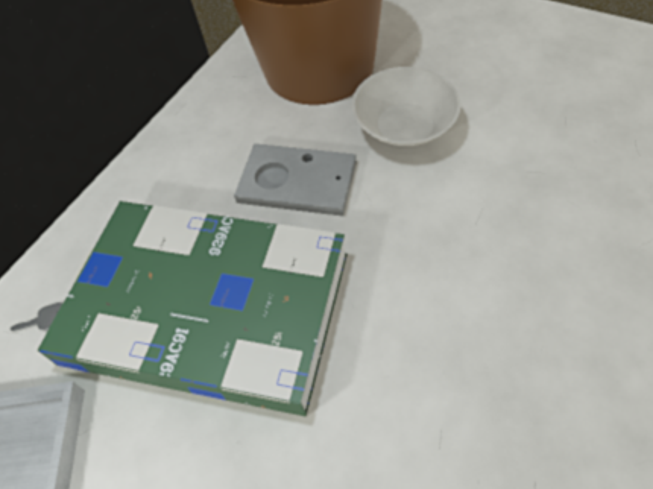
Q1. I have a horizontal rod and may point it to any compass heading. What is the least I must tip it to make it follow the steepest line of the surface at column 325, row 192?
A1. 0°

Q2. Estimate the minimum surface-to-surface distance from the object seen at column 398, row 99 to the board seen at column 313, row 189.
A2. 1 inch

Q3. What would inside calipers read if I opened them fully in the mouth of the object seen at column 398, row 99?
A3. 4 inches

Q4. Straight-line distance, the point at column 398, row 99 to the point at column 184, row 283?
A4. 12 inches

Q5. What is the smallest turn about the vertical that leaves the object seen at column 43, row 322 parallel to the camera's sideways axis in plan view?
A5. 16°

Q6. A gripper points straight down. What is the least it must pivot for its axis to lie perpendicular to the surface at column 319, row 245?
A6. 0°

